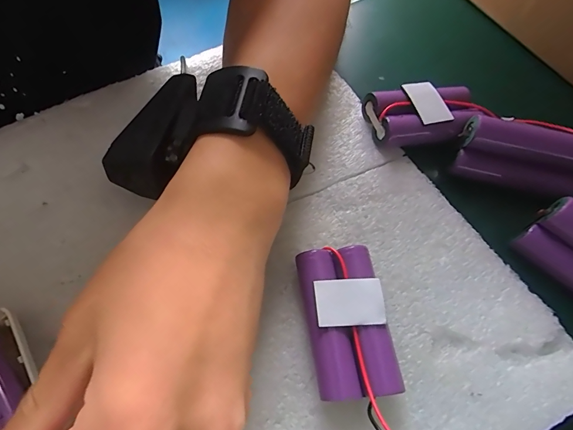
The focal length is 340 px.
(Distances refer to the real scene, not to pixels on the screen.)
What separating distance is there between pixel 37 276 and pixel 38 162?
70 mm

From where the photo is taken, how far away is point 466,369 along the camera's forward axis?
0.542ft

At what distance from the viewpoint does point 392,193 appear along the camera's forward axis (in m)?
0.201

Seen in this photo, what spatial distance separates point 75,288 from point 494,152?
0.788 feet

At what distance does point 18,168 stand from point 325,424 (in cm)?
21.8

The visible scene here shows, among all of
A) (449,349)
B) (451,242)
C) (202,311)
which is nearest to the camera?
(202,311)

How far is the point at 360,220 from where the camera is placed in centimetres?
19.5

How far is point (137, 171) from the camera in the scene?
160mm

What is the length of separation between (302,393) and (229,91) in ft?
0.458

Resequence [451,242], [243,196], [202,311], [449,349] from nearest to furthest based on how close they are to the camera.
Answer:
1. [202,311]
2. [243,196]
3. [449,349]
4. [451,242]

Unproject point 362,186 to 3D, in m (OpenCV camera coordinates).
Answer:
(0.042, -0.016, 0.202)

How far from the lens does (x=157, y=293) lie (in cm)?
10.5

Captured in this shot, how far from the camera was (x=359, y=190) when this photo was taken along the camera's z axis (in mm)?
201

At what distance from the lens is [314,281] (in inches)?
6.33

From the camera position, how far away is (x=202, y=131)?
145 mm

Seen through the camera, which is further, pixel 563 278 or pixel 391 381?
pixel 563 278

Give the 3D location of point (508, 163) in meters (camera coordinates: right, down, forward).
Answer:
(0.124, -0.029, 0.210)

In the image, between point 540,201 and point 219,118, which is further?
point 540,201

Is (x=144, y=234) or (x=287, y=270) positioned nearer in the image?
(x=144, y=234)

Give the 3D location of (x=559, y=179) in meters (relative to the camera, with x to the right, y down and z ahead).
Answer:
(0.149, -0.020, 0.209)

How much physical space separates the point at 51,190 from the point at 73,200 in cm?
1.5

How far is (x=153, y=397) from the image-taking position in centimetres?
9.0

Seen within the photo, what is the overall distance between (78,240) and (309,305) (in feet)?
0.427
